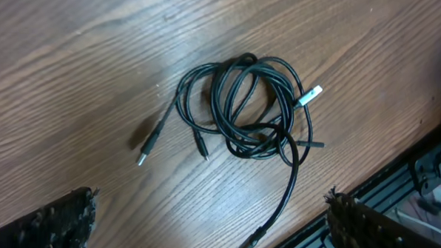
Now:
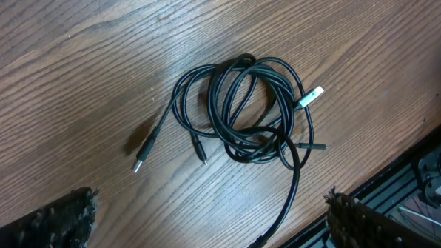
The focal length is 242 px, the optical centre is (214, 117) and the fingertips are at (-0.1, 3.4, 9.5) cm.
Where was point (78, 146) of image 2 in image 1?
[84, 139]
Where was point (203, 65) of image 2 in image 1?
[207, 63]
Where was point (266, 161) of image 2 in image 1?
[266, 158]
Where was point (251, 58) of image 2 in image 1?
[253, 57]
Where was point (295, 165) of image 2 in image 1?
[294, 161]
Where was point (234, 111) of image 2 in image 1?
[236, 108]
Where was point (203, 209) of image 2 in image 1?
[204, 205]
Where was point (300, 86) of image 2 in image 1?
[300, 86]
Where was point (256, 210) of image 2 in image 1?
[255, 207]
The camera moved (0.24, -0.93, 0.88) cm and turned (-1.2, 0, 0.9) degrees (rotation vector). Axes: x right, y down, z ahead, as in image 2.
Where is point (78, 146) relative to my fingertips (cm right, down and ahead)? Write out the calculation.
Match in image 1: (84, 139)
Lens distortion: small
With the camera's turn undone = (84, 139) rotated by (1.2, 0, -0.9) degrees = (85, 136)
Parallax in y = 136 - 146 = -10 px
Pixels from centre = 136 - 117 = 19 px
Depth = (focal length × move down - pixels from centre × move ahead) / parallax = (242 × (-0.93) - 19 × 0.88) / (-10) = (-225.06 - 16.72) / (-10) = -241.78 / (-10) = 24.2 cm
Right of the camera = (x - centre x) × depth / focal length = (78 - 214) × 24.2 / 242 = -13.6 cm
Down from the camera = (y - centre y) × depth / focal length = (146 - 117) × 24.2 / 242 = 2.9 cm
Offset = (right, down, depth) - fingertips = (-13.6, 2.9, 24.2) - (-0.1, 3.4, 9.5) = (-13.5, -0.5, 14.7) cm
Would the fingertips close on that exact spot? no
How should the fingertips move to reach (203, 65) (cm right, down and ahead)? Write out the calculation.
Match in image 1: (207, 63)
Lens distortion: small
With the camera's turn undone = (207, 63) rotated by (1.2, 0, -0.9) degrees = (206, 58)
Parallax in y = 58 - 65 = -7 px, too small to triangulate
Estimated depth ≈ 25.5 cm
Right of the camera = (x - centre x) × depth / focal length = (203 - 214) × 25.5 / 242 = -1.2 cm
Down from the camera = (y - centre y) × depth / focal length = (65 - 117) × 25.5 / 242 = -5.5 cm
Offset = (right, down, depth) - fingertips = (-1.2, -5.5, 25.5) - (-0.1, 3.4, 9.5) = (-1.1, -8.9, 16.0) cm
Would the fingertips close on that exact spot? no
